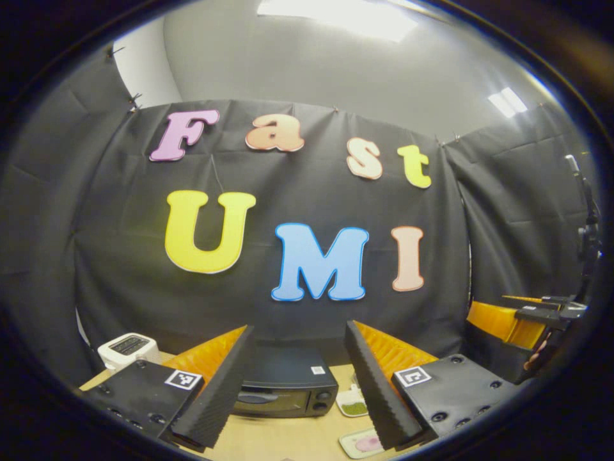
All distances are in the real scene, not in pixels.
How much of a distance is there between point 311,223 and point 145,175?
75.9 centimetres

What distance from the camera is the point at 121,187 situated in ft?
1.98

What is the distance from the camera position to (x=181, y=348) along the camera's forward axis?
56.1 centimetres

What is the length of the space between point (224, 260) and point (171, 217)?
0.932ft

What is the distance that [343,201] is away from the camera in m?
0.82

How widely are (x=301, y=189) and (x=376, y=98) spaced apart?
1.89 m

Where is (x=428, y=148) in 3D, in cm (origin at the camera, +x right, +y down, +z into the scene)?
(75.9, -57.5, 101.0)

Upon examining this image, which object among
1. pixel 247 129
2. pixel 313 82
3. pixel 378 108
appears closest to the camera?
pixel 247 129

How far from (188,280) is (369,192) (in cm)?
83.2

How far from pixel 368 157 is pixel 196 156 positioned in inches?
30.59

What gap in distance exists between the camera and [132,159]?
63.6 centimetres

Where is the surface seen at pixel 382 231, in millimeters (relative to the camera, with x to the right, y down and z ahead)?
(320, 4, 829)

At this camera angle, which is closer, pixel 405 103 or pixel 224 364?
pixel 224 364

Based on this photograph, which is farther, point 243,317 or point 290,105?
point 290,105

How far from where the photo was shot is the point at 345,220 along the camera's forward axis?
2.636 ft

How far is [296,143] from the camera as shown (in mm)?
812

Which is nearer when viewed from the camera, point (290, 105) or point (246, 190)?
point (246, 190)

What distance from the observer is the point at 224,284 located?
0.66 m

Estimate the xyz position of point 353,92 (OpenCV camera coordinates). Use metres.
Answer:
(0.524, -1.665, 1.673)

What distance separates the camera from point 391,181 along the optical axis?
89.3cm

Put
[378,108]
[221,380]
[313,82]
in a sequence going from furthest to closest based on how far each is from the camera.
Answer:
[378,108] > [313,82] > [221,380]

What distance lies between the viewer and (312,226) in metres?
0.77

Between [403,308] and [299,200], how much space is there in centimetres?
70.5
